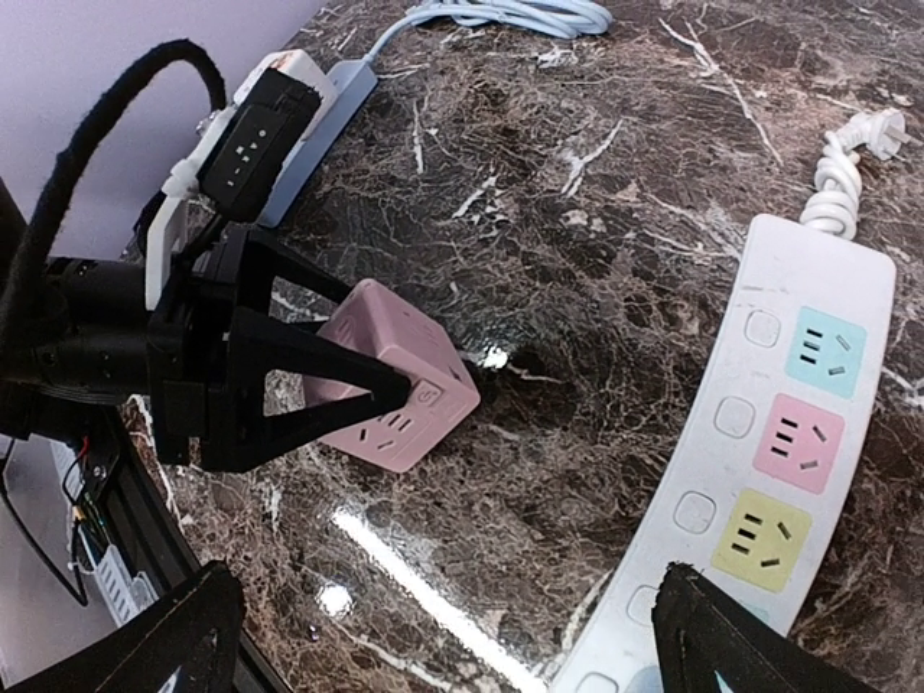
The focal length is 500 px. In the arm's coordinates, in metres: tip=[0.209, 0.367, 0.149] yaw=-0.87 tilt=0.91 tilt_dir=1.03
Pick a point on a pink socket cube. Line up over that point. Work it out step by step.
Pink socket cube: pixel (419, 350)
Going straight down, the gripper lands at: (566, 566)
Gap right in the image ≈ -0.048 m
Gap up in the image ≈ 0.094 m
Image right, in the arm's axes = (cos(yaw), sin(yaw)) = (cos(-0.87), sin(-0.87)) = (0.645, -0.764)
Image up, in the arm's axes = (-sin(yaw), cos(yaw)) = (0.764, 0.645)
Move = gap right × image right + gap up × image up = -0.048 × (0.645, -0.764) + 0.094 × (0.764, 0.645) = (0.041, 0.097) m
Goal = tip + move = (0.209, 0.367) + (0.041, 0.097) = (0.250, 0.464) m
Distance to move = √(0.041² + 0.097²) = 0.105 m
Lined up to begin with (within 0.02 m)? 0.105 ≥ 0.02, so no
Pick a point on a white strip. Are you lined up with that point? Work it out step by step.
White strip: pixel (787, 449)
Going straight down, the gripper lands at: (566, 566)
Gap right in the image ≈ 0.101 m
Gap up in the image ≈ 0.038 m
Image right, in the arm's axes = (cos(yaw), sin(yaw)) = (cos(-0.87), sin(-0.87)) = (0.645, -0.764)
Image up, in the arm's axes = (-sin(yaw), cos(yaw)) = (0.764, 0.645)
Move = gap right × image right + gap up × image up = 0.101 × (0.645, -0.764) + 0.038 × (0.764, 0.645) = (0.094, -0.053) m
Goal = tip + move = (0.209, 0.367) + (0.094, -0.053) = (0.303, 0.314) m
Distance to move = √(0.094² + (-0.053)²) = 0.108 m
Lined up (within 0.02 m)? 0.108 ≥ 0.02, so no
